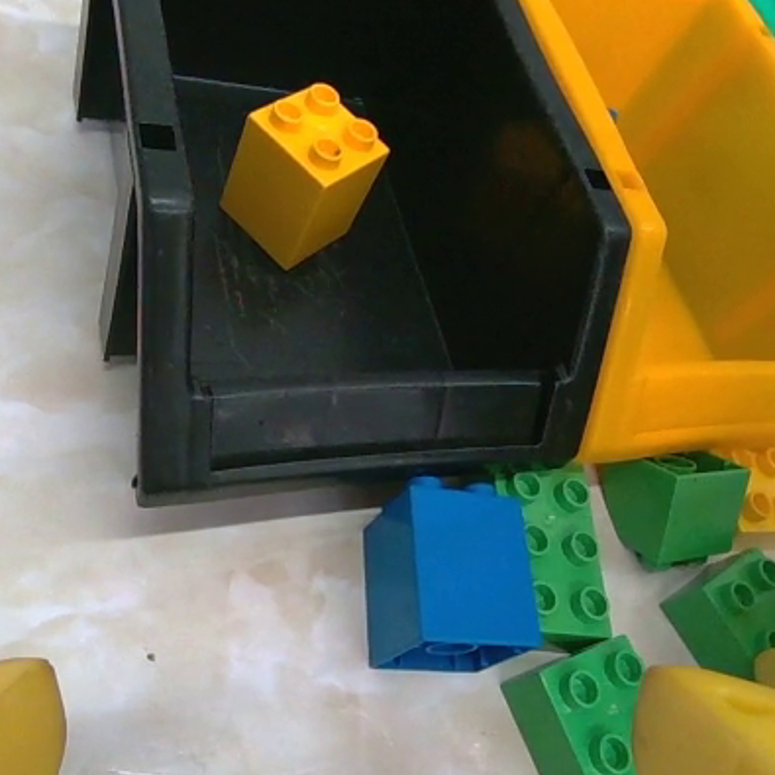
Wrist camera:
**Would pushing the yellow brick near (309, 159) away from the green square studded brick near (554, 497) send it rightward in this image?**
no

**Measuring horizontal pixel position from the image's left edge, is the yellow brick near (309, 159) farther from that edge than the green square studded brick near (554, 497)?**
no

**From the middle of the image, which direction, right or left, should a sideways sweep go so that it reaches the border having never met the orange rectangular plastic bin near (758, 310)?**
left

